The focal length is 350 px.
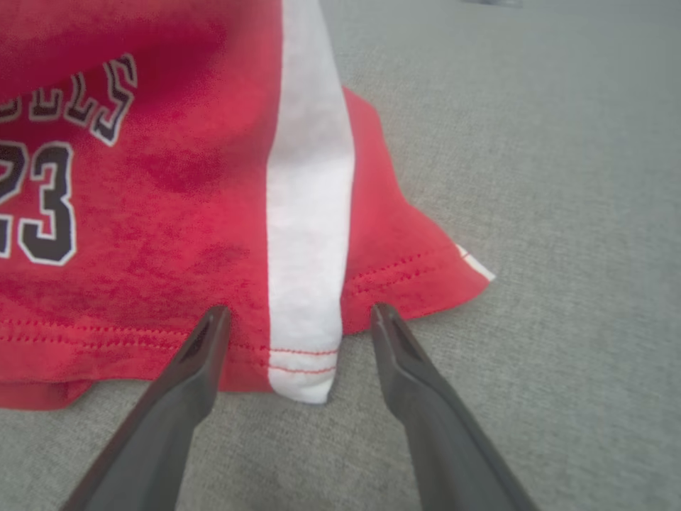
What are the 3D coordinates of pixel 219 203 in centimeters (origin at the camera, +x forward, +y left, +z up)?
(9.6, 3.4, 1.5)

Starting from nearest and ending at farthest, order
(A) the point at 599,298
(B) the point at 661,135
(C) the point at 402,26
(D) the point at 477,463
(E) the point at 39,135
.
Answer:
(D) the point at 477,463 < (E) the point at 39,135 < (A) the point at 599,298 < (B) the point at 661,135 < (C) the point at 402,26

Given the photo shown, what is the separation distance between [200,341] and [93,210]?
0.04 meters

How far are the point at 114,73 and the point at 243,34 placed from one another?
3.3cm

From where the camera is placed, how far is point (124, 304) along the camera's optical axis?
0.10 metres

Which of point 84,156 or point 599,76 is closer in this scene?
point 84,156

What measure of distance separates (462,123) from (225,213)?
0.403 feet

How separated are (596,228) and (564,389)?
0.06 metres

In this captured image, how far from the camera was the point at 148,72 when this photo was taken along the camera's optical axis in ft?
0.27

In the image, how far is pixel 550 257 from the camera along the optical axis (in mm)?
129

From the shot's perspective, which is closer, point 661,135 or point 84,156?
point 84,156

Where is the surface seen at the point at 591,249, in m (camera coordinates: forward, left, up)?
(0.130, -0.086, 0.002)

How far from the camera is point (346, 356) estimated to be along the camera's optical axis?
11.4cm

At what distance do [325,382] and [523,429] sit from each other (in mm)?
57

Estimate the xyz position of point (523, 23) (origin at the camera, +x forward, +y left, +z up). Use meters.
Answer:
(0.226, -0.107, 0.136)

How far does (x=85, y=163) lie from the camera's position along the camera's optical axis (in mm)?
84

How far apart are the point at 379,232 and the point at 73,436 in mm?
127

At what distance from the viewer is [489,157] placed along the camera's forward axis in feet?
0.52

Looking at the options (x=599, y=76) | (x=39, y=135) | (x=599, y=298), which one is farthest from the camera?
(x=599, y=76)

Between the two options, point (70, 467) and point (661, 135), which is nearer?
point (70, 467)

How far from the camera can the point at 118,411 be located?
4.27 inches

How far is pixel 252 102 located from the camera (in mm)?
88

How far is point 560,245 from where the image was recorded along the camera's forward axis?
0.432 feet
